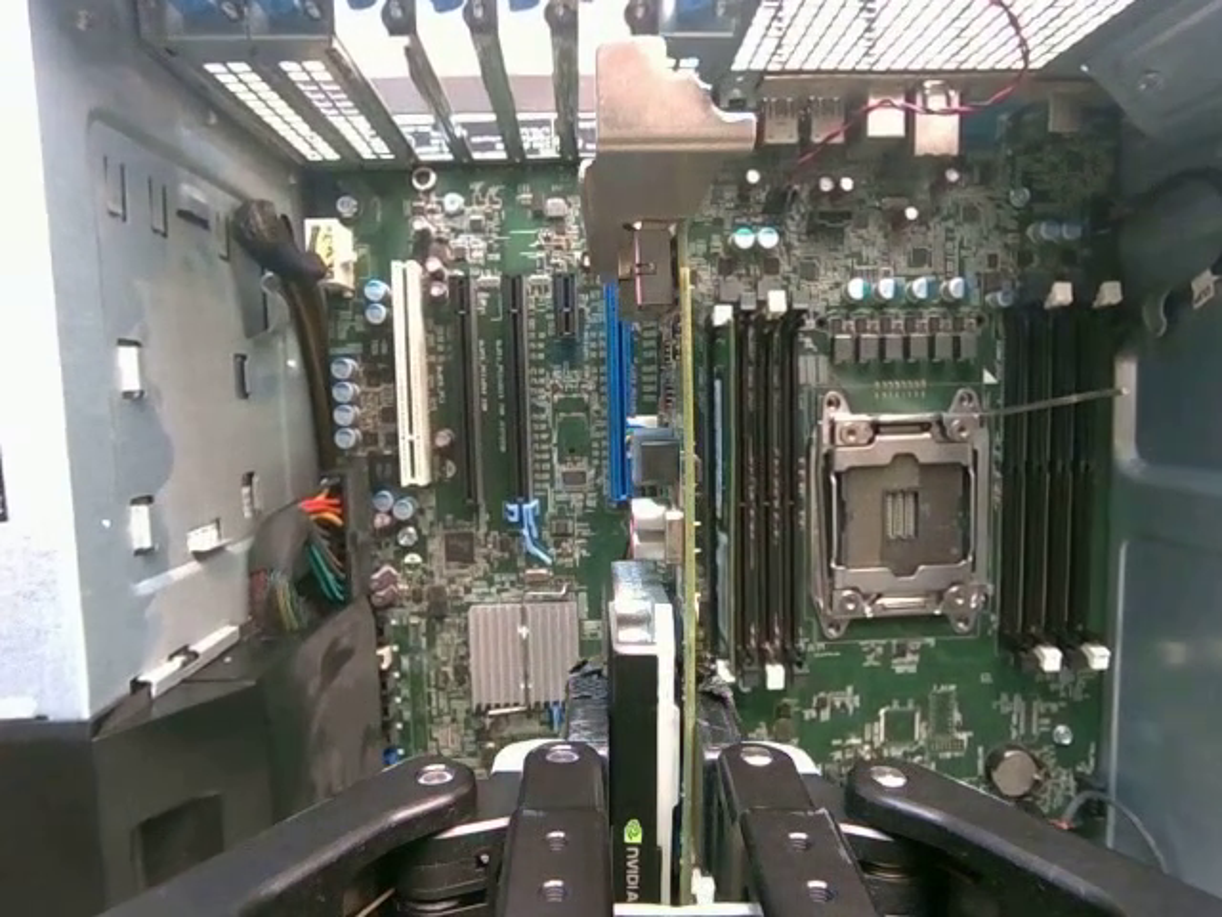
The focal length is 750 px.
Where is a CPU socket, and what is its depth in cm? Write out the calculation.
Pixel: (898, 491)
Endpoints: (897, 416), (900, 617)
Size in the image = √((900 − 897)² + (617 − 416)²) = 201 px
Physical size ≈ 8.3 cm
Distance = focal length × physical size / size in the image = 750 × 8.3 / 201 = 31.0 cm
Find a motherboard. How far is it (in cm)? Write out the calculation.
Pixel: (905, 316)
Endpoints: (371, 472), (1104, 455)
Size in the image = √((1104 − 371)² + (472 − 455)²) = 733 px
Physical size ≈ 30.3 cm
Distance = focal length × physical size / size in the image = 750 × 30.3 / 733 = 31.0 cm
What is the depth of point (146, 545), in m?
0.184
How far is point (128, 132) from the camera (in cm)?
18.4
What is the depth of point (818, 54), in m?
0.249
